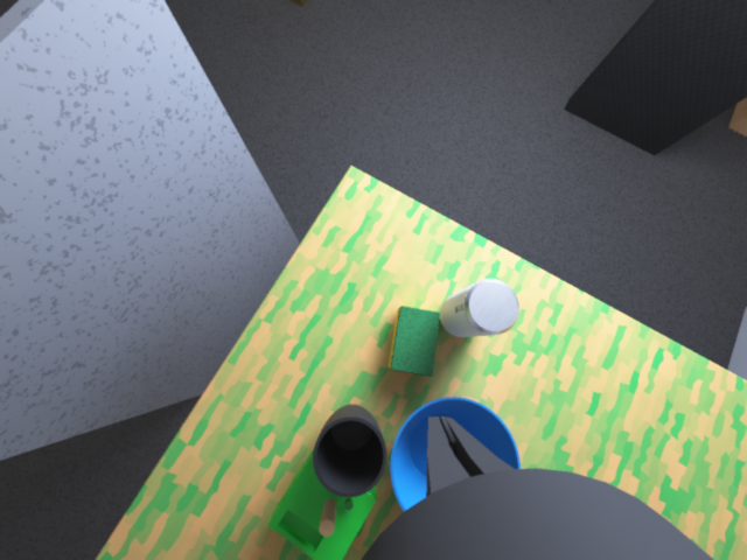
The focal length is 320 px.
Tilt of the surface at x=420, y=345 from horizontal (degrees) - 0°
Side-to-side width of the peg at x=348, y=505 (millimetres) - 10 millimeters
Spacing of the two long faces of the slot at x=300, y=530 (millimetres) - 20 millimeters
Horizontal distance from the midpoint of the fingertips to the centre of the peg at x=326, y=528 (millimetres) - 165 millimeters
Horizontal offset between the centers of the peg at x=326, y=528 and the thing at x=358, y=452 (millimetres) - 80 millimeters
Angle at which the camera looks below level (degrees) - 78°
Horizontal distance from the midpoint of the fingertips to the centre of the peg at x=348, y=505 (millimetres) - 155 millimeters
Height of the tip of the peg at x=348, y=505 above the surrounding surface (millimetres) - 7 millimeters
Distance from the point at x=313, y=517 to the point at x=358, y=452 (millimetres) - 88 millimeters
